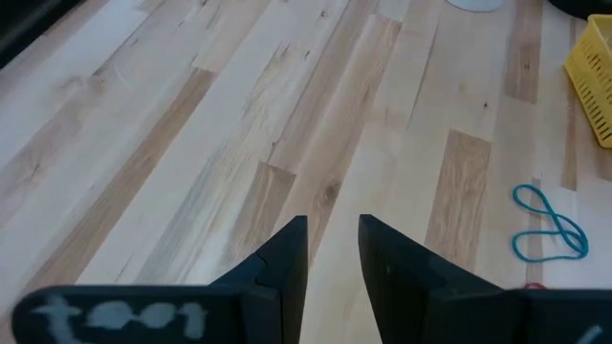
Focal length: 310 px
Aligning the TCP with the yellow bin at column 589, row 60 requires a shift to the right.
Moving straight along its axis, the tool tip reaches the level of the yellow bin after 27.1 cm.
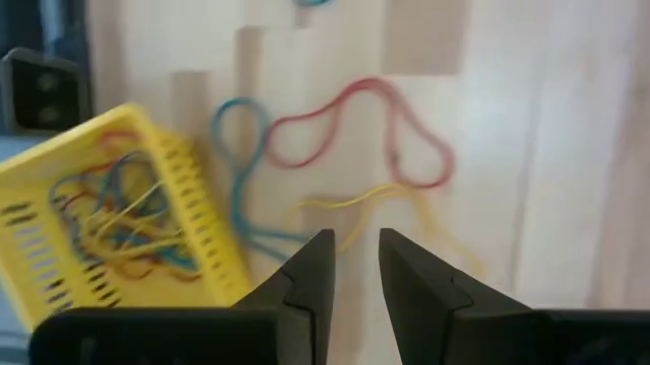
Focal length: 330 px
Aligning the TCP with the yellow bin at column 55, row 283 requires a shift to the left.
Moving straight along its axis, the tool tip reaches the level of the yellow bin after 6.3 cm.
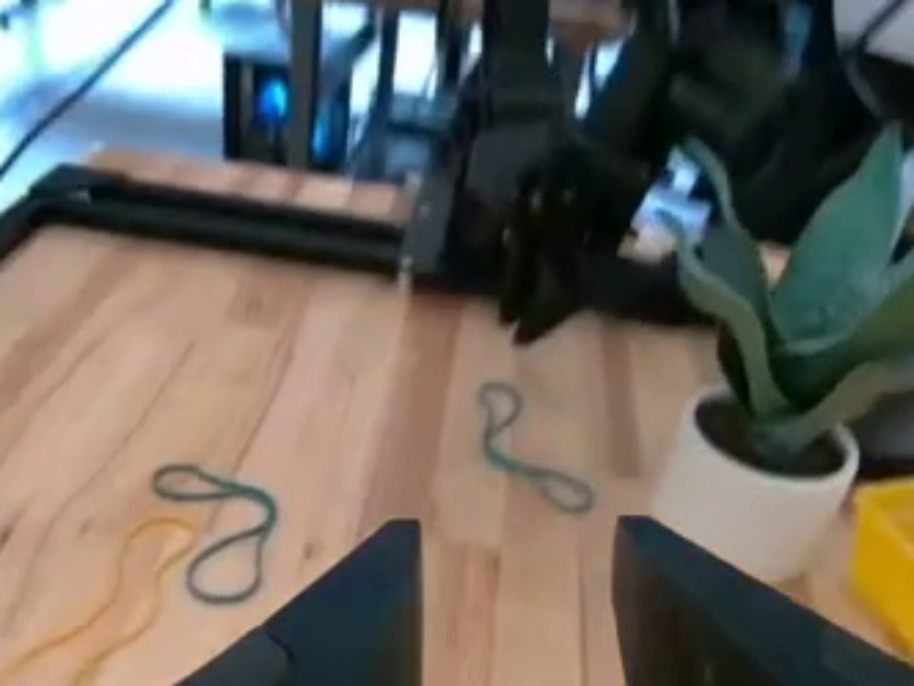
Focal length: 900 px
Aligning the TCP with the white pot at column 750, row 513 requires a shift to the right.
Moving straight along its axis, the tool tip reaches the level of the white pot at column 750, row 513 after 33.0 cm.
